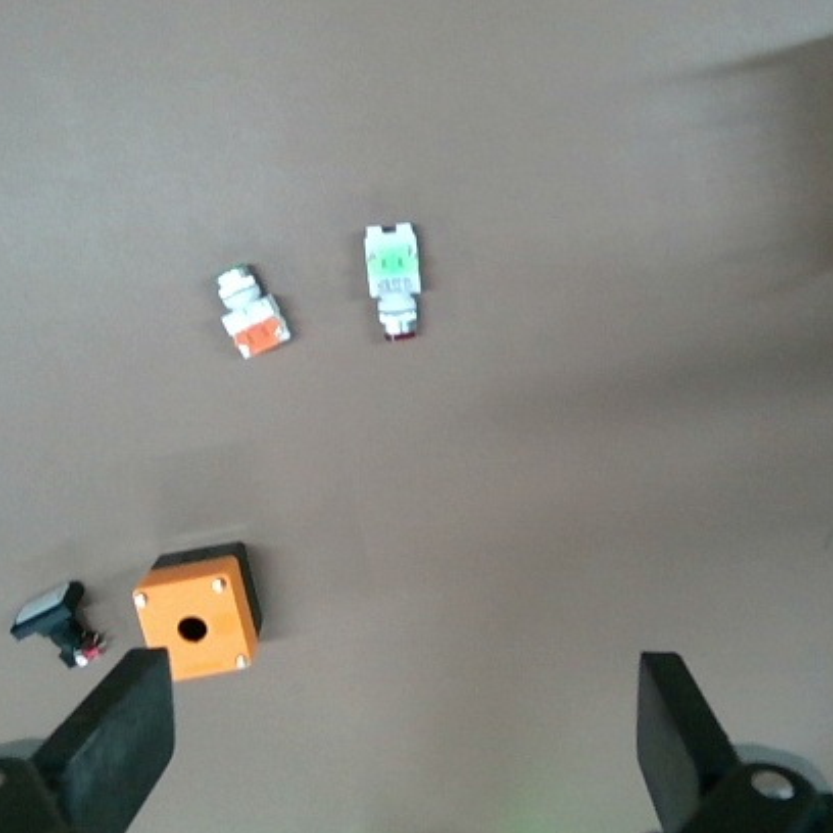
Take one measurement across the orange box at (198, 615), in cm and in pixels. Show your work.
True span ≈ 9.4 cm
Edges: (186, 553), (210, 675)
Span in the image = √((210 − 186)² + (675 − 553)²) = 124 px
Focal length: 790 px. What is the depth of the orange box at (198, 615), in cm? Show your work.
Depth = focal length × true span / span in the image = 790 × 9.4 / 124 = 59.9 cm
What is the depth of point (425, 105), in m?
0.572
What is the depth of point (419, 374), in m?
0.614
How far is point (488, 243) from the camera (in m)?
0.597
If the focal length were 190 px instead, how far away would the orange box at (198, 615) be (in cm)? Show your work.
Depth = focal length × true span / span in the image = 190 × 9.4 / 124 = 14.4 cm
